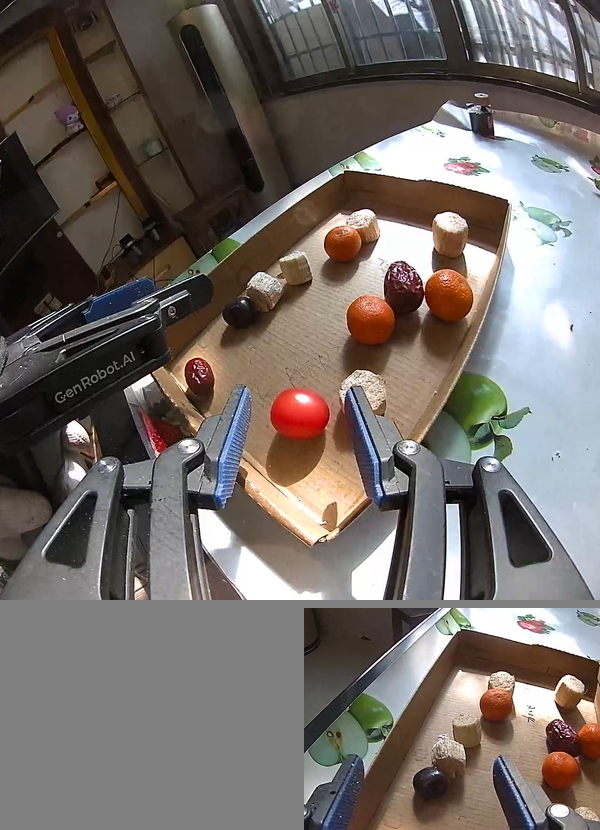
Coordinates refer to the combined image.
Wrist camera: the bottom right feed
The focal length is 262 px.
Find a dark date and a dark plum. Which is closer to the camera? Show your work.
Dark date: at (561, 735), depth ≈ 21.6 cm
Dark plum: at (429, 781), depth ≈ 18.7 cm
Comparison: 18.7 < 21.6
Answer: dark plum
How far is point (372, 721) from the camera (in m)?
0.247
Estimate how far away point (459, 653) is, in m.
0.351
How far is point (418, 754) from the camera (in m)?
0.230
